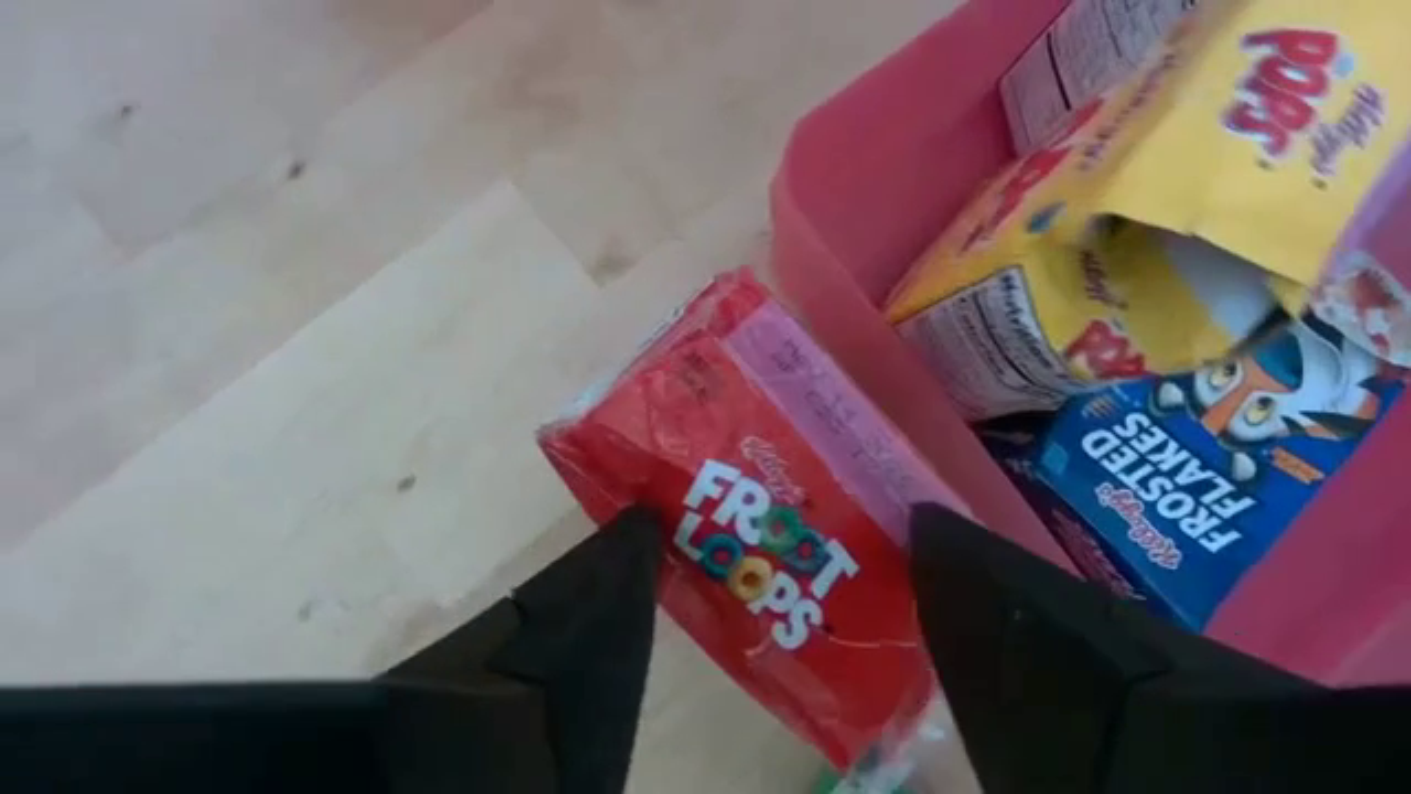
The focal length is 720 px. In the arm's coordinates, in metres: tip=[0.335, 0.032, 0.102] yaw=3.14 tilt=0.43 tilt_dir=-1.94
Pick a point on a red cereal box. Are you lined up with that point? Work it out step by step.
Red cereal box: at (733, 433)
Spot straight below the gripper: (777, 529)
Offset right in the picture ≈ -0.009 m
Offset up in the picture ≈ 0.015 m
Picture right, in the arm's axes = (cos(yaw), sin(yaw)) = (cos(3.14), sin(3.14)) = (-1.000, 0.002)
Picture up, in the arm's axes = (-sin(yaw), cos(yaw)) = (-0.002, -1.000)
Move = offset right × picture right + offset up × picture up = -0.009 × (-1.000, 0.002) + 0.015 × (-0.002, -1.000) = (0.009, -0.015) m
Target = tip + move = (0.335, 0.032) + (0.009, -0.015) = (0.344, 0.017) m
Length of the move = √(0.009² + (-0.015)²) = 0.017 m
Lined up (within 0.02 m)? 0.017 < 0.02, so yes
